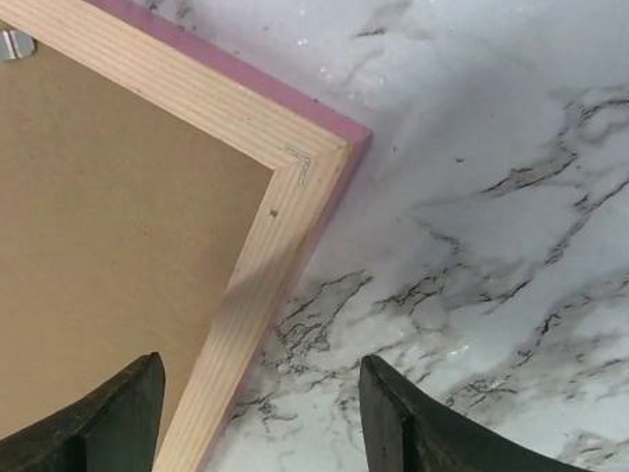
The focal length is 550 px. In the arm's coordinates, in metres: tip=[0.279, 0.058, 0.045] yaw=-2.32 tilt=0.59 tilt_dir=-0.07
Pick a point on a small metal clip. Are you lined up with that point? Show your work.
Small metal clip: at (7, 45)
Where the gripper would land: (301, 319)
Offset right in the picture: about -0.085 m
Offset up in the picture: about 0.083 m
Picture right, in the arm's axes = (cos(yaw), sin(yaw)) = (cos(-2.32), sin(-2.32)) = (-0.681, -0.732)
Picture up, in the arm's axes = (-sin(yaw), cos(yaw)) = (0.732, -0.681)
Move = offset right * picture right + offset up * picture up = -0.085 * (-0.681, -0.732) + 0.083 * (0.732, -0.681) = (0.119, 0.006) m
Goal = tip + move = (0.279, 0.058) + (0.119, 0.006) = (0.398, 0.064) m
Length of the move = sqrt(0.119^2 + 0.006^2) = 0.119 m
Lined up (within 0.02 m)? 0.119 >= 0.02, so no
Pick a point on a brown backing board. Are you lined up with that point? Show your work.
Brown backing board: at (39, 231)
Where the gripper would land: (301, 319)
Offset right in the picture: about -0.091 m
Offset up in the picture: about 0.025 m
Picture right, in the arm's axes = (cos(yaw), sin(yaw)) = (cos(-2.32), sin(-2.32)) = (-0.681, -0.732)
Picture up, in the arm's axes = (-sin(yaw), cos(yaw)) = (0.732, -0.681)
Move = offset right * picture right + offset up * picture up = -0.091 * (-0.681, -0.732) + 0.025 * (0.732, -0.681) = (0.080, 0.050) m
Goal = tip + move = (0.279, 0.058) + (0.080, 0.050) = (0.359, 0.108) m
Length of the move = sqrt(0.080^2 + 0.050^2) = 0.094 m
Lined up (within 0.02 m)? 0.094 >= 0.02, so no
